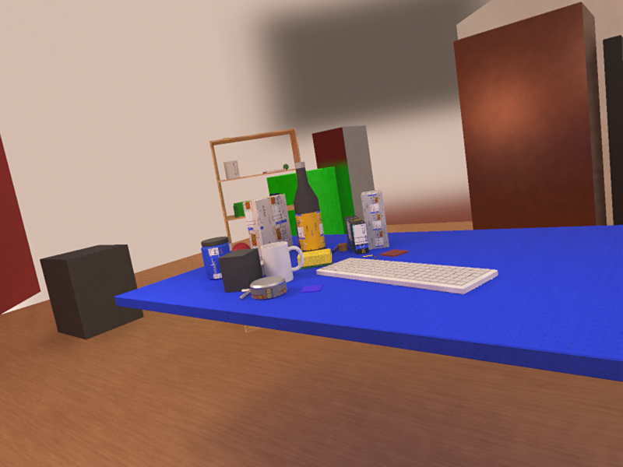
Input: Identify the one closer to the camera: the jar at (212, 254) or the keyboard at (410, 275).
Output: the keyboard
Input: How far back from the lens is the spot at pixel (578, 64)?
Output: 1.88m
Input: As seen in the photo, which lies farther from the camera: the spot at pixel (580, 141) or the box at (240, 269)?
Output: the spot at pixel (580, 141)
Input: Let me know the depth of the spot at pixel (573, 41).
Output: 1.87m
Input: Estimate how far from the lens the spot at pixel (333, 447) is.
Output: 1.58m
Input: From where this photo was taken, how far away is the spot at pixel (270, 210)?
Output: 1.51m
